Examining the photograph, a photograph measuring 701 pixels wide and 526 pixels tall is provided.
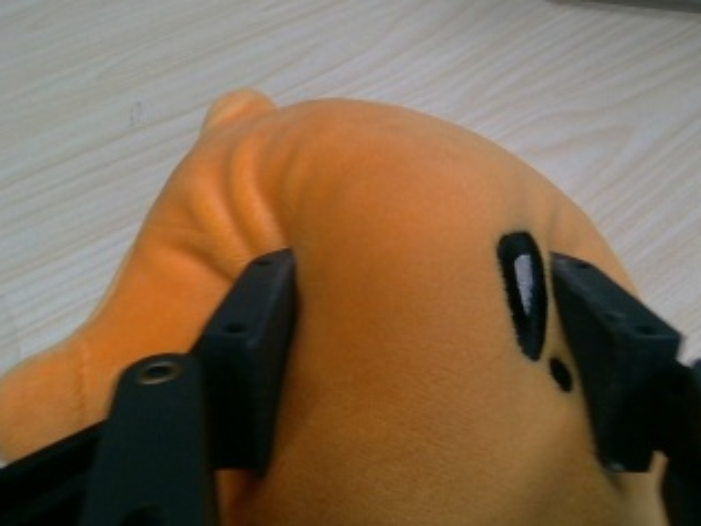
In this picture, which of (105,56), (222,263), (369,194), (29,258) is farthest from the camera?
(105,56)

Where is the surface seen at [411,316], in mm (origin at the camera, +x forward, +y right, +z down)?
(88, 11, 10)

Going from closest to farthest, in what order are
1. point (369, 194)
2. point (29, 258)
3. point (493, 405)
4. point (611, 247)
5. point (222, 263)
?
point (493, 405) < point (369, 194) < point (222, 263) < point (611, 247) < point (29, 258)

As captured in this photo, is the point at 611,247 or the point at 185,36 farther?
the point at 185,36

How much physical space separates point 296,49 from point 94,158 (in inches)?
4.58

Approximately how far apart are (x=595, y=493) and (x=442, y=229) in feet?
0.17

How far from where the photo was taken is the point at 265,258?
0.353ft

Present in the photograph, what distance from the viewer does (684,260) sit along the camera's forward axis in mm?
181

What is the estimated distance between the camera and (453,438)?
78 mm

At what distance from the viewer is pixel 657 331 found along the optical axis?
7.1 cm

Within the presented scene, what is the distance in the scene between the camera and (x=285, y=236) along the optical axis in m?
0.13

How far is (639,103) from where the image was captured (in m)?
0.22

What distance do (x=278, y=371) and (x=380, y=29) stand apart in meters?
0.23

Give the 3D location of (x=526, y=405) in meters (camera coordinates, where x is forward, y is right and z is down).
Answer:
(0.080, 0.030, 0.024)

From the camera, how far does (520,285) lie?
91 mm

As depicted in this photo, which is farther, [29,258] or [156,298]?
[29,258]

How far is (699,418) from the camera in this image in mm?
61

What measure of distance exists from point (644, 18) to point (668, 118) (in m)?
0.08

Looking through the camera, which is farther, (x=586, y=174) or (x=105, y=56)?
(x=105, y=56)

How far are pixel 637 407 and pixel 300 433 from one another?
0.06 metres

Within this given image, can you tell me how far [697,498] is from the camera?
0.06 m

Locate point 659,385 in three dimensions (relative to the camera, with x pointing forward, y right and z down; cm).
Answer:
(7.1, 4.7, 1.9)
